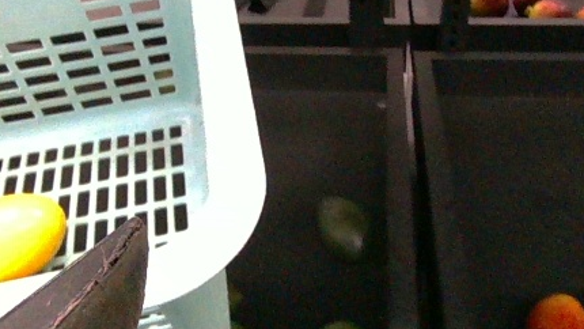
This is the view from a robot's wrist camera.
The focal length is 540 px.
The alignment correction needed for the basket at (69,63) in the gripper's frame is 0.192 m left and 0.088 m down.
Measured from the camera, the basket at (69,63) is 0.386 m away.
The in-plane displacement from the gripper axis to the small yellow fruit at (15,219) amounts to 0.191 m left and 0.140 m down.
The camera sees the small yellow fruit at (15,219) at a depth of 0.317 m.
